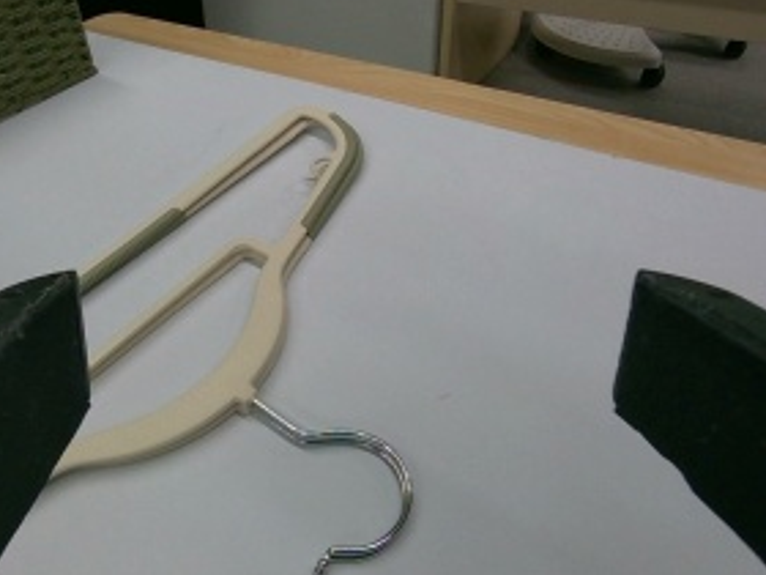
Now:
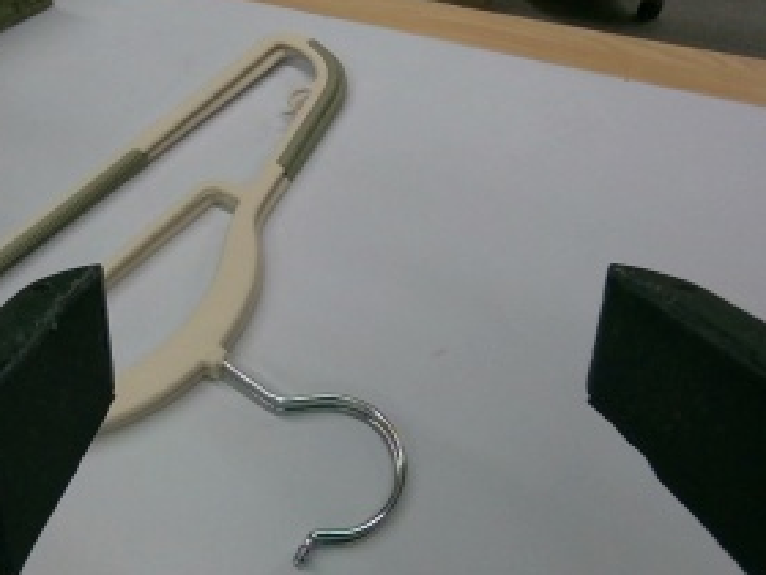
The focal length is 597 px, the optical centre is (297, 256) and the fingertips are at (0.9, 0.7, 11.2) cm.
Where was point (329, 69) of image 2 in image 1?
[348, 140]
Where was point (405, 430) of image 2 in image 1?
[413, 465]
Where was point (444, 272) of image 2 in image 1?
[451, 326]
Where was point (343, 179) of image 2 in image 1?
[360, 240]
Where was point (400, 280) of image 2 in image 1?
[411, 332]
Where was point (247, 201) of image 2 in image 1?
[274, 257]
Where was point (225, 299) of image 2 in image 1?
[255, 344]
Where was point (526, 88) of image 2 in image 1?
[523, 162]
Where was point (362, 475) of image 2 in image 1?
[373, 501]
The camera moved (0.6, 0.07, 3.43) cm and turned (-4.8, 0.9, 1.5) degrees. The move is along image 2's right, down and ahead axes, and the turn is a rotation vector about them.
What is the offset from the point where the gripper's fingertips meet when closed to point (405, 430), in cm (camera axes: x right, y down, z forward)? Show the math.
Match in image 1: (413, 465)
Lens distortion: small
Without the rotation = (413, 465) rotated by (4.8, -0.9, -1.5) degrees = (405, 407)
Disparity in y = 407 − 430 = -23 px
Pixels from centre = 407 − 256 = 151 px
Depth = (focal length × move down − pixels from centre × move ahead) / disparity = (597 × 0.07 − 151 × 3.43) / (-23) = (41.79 − 517.93) / (-23) = -476.14 / (-23) = 20.7 cm
Right of the camera = (x − centre x) × depth / focal length = (405 − 297) × 20.7 / 597 = 3.7 cm
Down from the camera = (y − centre y) × depth / focal length = (430 − 256) × 20.7 / 597 = 6.0 cm
Offset = (right, down, depth) − fingertips = (3.7, 6.0, 20.7) − (0.9, 0.7, 11.2) = (2.8, 5.3, 9.5) cm
If I closed now, would that point be between the fingertips? no
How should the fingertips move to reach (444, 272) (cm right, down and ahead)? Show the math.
Match in image 1: (451, 326)
Lens distortion: small
Without the rotation = (451, 326) rotated by (4.8, -0.9, -1.5) degrees = (441, 272)
Disparity in x = 441 − 444 = -3 px, too small to triangulate
Depth by eye ≈ 24.5 cm
Right of the camera = (x − centre x) × depth / focal length = (444 − 297) × 24.5 / 597 = 6.0 cm
Down from the camera = (y − centre y) × depth / focal length = (272 − 256) × 24.5 / 597 = 0.7 cm
Offset = (right, down, depth) − fingertips = (6.0, 0.7, 24.5) − (0.9, 0.7, 11.2) = (5.1, 0.0, 13.3) cm
If I closed now, would that point be between the fingertips? no
